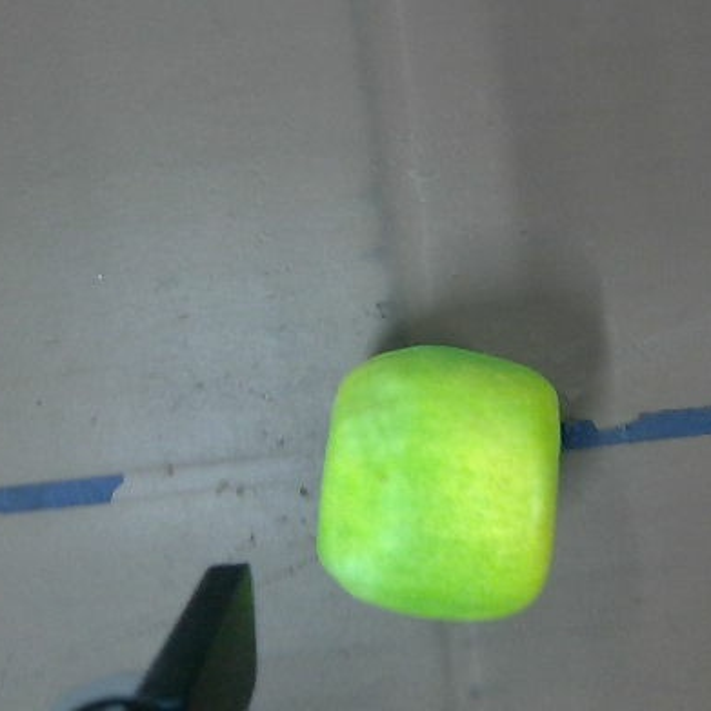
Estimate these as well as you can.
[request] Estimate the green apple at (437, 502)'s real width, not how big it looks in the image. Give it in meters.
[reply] 0.064 m
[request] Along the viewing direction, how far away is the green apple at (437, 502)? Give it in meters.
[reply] 0.225 m
